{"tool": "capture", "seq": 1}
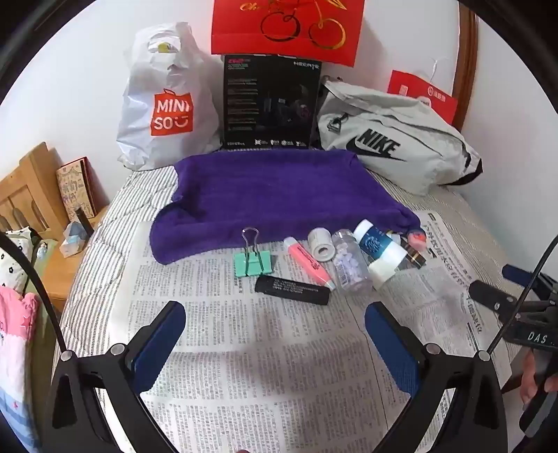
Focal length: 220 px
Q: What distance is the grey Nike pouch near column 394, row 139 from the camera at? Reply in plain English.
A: The depth of the grey Nike pouch near column 394, row 139 is 0.370 m.
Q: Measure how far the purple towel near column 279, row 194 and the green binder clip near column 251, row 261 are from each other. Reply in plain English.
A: The vector from the purple towel near column 279, row 194 to the green binder clip near column 251, row 261 has a length of 0.149 m.
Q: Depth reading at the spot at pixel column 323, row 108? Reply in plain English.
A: The distance from the camera to the spot at pixel column 323, row 108 is 0.429 m.
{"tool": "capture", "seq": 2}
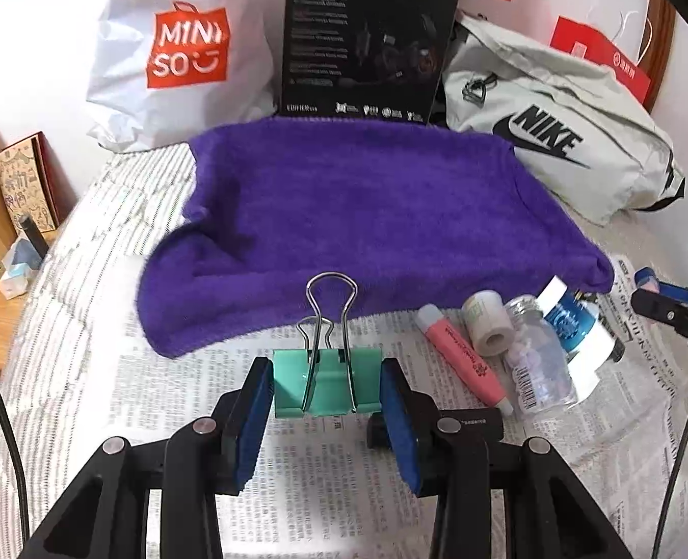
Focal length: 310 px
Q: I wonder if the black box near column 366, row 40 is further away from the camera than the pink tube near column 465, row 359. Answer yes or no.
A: Yes
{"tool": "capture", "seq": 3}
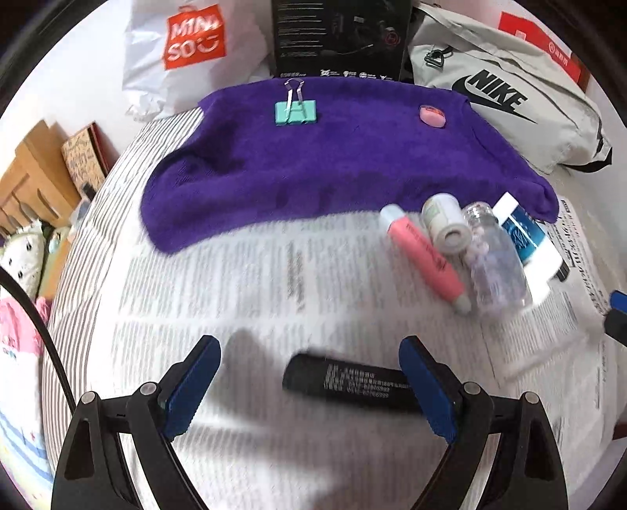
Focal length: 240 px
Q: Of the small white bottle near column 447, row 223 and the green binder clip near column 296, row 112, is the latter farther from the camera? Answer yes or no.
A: Yes
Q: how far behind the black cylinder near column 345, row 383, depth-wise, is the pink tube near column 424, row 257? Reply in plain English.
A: Relative to the camera, the pink tube near column 424, row 257 is deeper than the black cylinder near column 345, row 383 by 0.035 m.
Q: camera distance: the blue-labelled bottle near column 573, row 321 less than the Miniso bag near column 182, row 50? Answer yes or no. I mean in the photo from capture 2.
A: Yes
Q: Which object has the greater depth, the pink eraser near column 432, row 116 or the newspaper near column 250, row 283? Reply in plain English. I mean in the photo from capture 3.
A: Of the two, the pink eraser near column 432, row 116 and the newspaper near column 250, row 283, the farther is the pink eraser.
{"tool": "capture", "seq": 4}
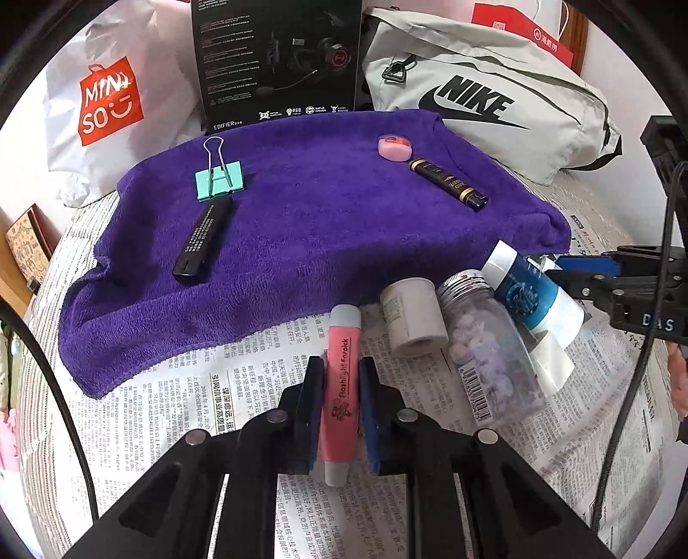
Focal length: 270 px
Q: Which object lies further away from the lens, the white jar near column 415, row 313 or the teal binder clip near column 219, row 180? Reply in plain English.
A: Out of the white jar near column 415, row 313 and the teal binder clip near column 219, row 180, the one further from the camera is the teal binder clip.
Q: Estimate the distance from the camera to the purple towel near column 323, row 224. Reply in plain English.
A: Looking through the camera, the purple towel near column 323, row 224 is about 0.177 m away.
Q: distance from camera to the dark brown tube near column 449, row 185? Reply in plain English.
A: From the viewpoint of this photo, the dark brown tube near column 449, row 185 is 0.202 m away.
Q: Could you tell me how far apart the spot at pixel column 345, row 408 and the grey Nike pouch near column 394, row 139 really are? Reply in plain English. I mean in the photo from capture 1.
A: A straight line from the spot at pixel column 345, row 408 to the grey Nike pouch near column 394, row 139 would be 0.474 m long.
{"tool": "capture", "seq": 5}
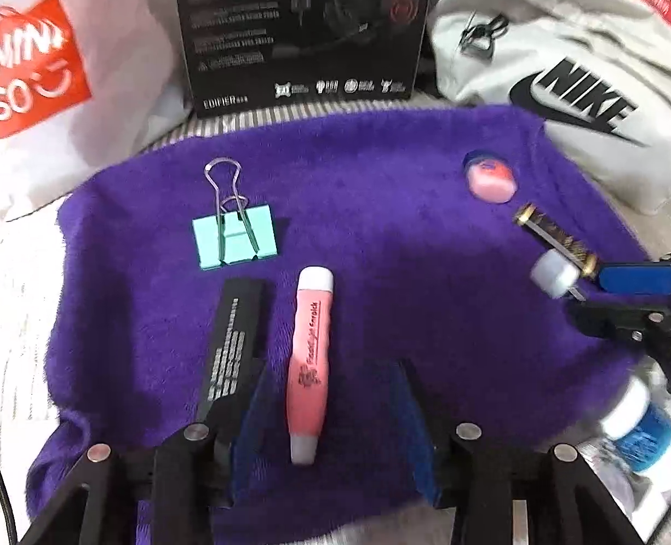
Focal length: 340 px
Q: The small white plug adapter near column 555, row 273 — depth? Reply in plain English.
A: The small white plug adapter near column 555, row 273 is at a depth of 0.156 m.
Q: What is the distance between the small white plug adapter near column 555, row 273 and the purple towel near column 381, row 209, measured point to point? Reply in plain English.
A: The straight-line distance between the small white plug adapter near column 555, row 273 and the purple towel near column 381, row 209 is 0.109 m.
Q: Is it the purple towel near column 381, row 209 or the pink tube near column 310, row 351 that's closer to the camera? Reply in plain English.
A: Between the purple towel near column 381, row 209 and the pink tube near column 310, row 351, the one closer to the camera is the pink tube.
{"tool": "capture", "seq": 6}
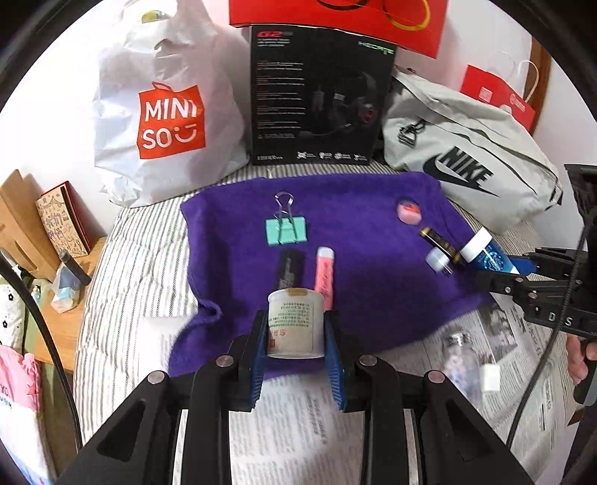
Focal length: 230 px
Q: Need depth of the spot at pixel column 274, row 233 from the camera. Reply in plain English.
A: Seen from the camera, the spot at pixel column 274, row 233 lies at a depth of 0.242 m.
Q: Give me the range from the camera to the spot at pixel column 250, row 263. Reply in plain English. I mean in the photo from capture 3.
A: From the lens, the spot at pixel column 250, row 263 is about 0.148 m away.
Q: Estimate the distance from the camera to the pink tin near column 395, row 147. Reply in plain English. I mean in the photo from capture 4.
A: The pink tin near column 395, row 147 has a depth from the camera of 0.223 m.
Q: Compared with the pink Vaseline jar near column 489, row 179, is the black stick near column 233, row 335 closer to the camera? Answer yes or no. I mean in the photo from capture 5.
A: Yes
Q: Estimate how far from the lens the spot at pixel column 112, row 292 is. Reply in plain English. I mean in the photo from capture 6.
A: The distance from the camera to the spot at pixel column 112, row 292 is 0.202 m.
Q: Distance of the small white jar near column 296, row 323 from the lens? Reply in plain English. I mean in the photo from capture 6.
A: The distance between the lens and the small white jar near column 296, row 323 is 0.102 m.
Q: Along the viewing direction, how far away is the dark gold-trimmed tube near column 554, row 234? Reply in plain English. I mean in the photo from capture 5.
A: The depth of the dark gold-trimmed tube near column 554, row 234 is 0.186 m.
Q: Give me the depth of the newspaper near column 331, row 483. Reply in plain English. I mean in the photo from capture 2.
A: The z-distance from the camera to the newspaper near column 331, row 483 is 0.130 m.
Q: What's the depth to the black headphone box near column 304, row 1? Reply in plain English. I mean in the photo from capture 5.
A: The black headphone box near column 304, row 1 lies at roughly 0.201 m from the camera.
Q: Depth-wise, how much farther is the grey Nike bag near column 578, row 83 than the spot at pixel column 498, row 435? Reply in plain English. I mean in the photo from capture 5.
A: How much farther the grey Nike bag near column 578, row 83 is than the spot at pixel column 498, row 435 from the camera: 0.077 m.
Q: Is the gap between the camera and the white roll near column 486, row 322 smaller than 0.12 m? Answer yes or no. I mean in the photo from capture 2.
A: No
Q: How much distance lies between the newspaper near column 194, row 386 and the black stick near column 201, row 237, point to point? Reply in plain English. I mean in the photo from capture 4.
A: The distance of the newspaper near column 194, row 386 from the black stick near column 201, row 237 is about 0.095 m.
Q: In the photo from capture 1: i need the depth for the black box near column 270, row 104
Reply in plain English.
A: In camera coordinates, the black box near column 270, row 104 has a depth of 0.402 m.
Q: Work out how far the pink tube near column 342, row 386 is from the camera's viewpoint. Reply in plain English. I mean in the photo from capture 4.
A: Relative to the camera, the pink tube near column 342, row 386 sits at a depth of 0.113 m.
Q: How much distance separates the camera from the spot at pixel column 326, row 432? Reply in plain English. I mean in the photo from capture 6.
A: The distance between the lens and the spot at pixel column 326, row 432 is 0.142 m.
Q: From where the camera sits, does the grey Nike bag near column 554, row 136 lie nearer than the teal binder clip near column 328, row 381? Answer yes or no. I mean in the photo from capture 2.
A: No
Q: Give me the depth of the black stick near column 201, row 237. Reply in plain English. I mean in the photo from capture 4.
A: The depth at the black stick near column 201, row 237 is 0.154 m.
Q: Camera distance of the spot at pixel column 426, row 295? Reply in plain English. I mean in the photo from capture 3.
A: Seen from the camera, the spot at pixel column 426, row 295 lies at a depth of 0.136 m.
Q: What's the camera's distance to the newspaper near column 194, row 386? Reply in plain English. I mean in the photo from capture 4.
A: The z-distance from the camera to the newspaper near column 194, row 386 is 0.117 m.
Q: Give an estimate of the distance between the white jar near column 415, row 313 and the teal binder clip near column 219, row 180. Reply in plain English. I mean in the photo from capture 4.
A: The actual distance between the white jar near column 415, row 313 and the teal binder clip near column 219, row 180 is close to 0.188 m.
